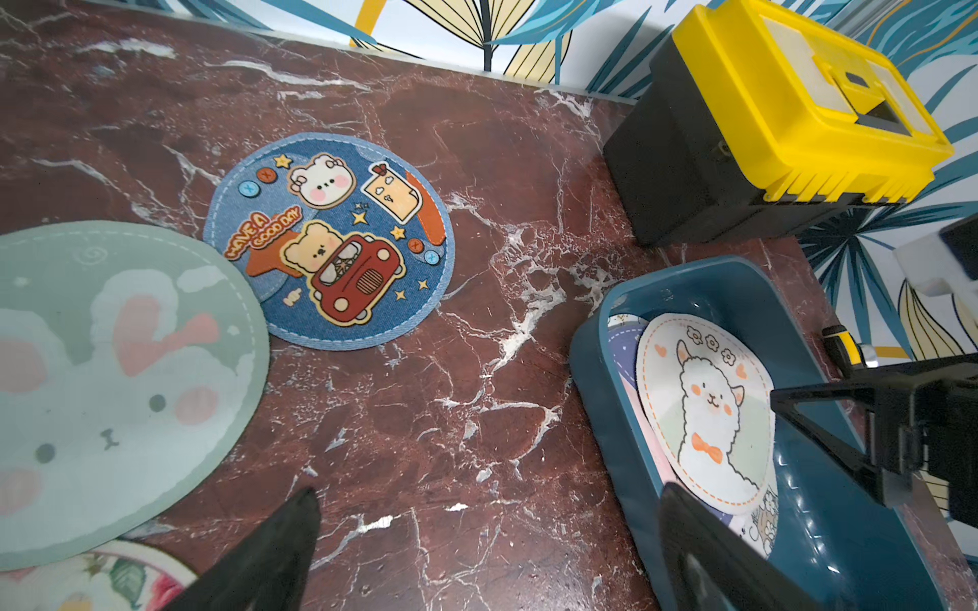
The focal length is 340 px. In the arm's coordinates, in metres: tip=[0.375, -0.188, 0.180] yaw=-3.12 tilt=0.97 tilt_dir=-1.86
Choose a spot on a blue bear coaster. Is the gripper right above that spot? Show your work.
Blue bear coaster: pixel (327, 238)
Where the gripper would land: (393, 483)
Offset right in the picture ≈ -0.068 m
Offset up in the picture ≈ 0.165 m
Picture right, in the arm's axes = (cos(yaw), sin(yaw)) = (cos(-3.12), sin(-3.12)) = (-1.000, -0.022)
Picture up, in the arm's axes = (-sin(yaw), cos(yaw)) = (0.022, -1.000)
Move = offset right · picture right + offset up · picture up = -0.068 · (-1.000, -0.022) + 0.165 · (0.022, -1.000) = (0.072, -0.164) m
Goal = tip + move = (0.375, -0.188) + (0.072, -0.164) = (0.447, -0.352) m
Distance to move = √(0.072² + (-0.164)²) = 0.179 m
Lined up (within 0.02 m)? 0.179 ≥ 0.02, so no
